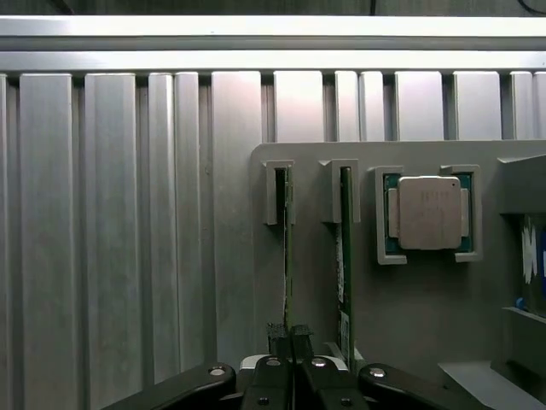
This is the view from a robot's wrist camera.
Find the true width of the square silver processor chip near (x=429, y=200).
0.038 m
